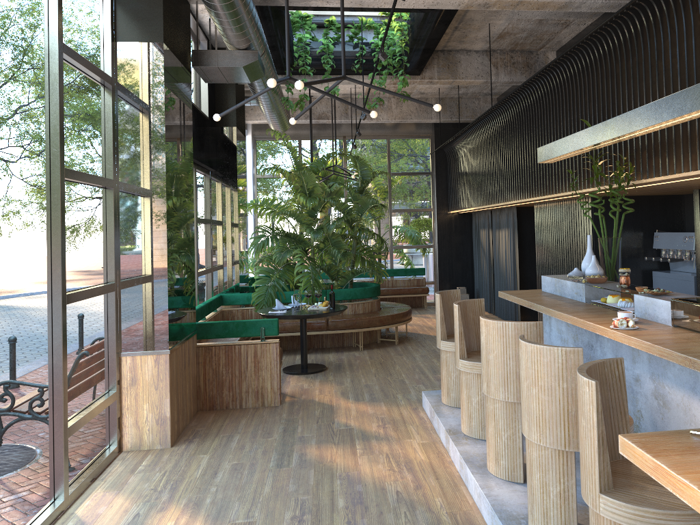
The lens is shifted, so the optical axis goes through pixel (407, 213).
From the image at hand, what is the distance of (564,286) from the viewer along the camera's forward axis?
539 cm

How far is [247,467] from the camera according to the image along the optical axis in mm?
4409

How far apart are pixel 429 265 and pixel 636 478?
11.2 metres

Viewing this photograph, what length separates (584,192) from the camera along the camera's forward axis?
6351 millimetres

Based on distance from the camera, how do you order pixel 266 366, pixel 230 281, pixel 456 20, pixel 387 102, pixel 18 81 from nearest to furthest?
pixel 18 81 → pixel 266 366 → pixel 456 20 → pixel 230 281 → pixel 387 102

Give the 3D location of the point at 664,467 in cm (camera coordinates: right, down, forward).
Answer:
(67, 66, 159)

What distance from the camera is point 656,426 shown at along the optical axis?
3930 mm

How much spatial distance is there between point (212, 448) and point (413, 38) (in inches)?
201

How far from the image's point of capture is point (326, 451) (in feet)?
15.3

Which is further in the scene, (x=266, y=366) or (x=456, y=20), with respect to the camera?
(x=456, y=20)

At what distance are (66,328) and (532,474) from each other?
117 inches

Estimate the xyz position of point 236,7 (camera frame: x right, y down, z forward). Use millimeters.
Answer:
(-1395, -1677, 4921)

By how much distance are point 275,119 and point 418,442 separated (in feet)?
20.5

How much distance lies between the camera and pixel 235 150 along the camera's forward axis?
889cm

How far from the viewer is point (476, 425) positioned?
443cm

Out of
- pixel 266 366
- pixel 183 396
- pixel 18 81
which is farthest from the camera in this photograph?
pixel 266 366

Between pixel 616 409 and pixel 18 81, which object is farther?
pixel 18 81

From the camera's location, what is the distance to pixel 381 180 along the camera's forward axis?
13.4 metres

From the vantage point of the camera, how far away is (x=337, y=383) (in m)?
6.78

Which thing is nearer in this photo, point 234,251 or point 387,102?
point 234,251

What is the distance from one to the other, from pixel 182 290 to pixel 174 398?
0.92 metres

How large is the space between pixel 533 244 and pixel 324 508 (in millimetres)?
7330

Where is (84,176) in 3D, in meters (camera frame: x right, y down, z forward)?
(-2.25, -0.26, 4.22)
